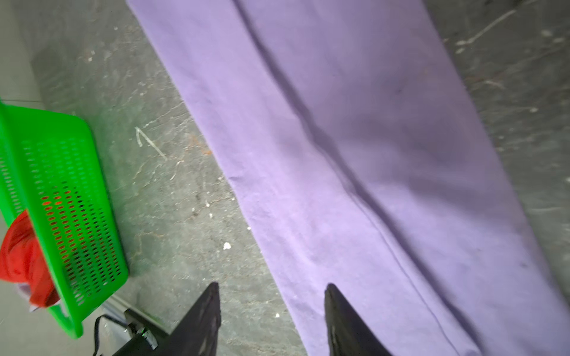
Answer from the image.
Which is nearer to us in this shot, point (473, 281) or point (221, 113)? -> Point (473, 281)
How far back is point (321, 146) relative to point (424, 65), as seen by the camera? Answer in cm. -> 3.8 centimeters
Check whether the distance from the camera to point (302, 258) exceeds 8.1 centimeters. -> Yes
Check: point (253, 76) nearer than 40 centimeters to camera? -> Yes
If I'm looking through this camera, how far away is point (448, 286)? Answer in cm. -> 13.1 centimeters
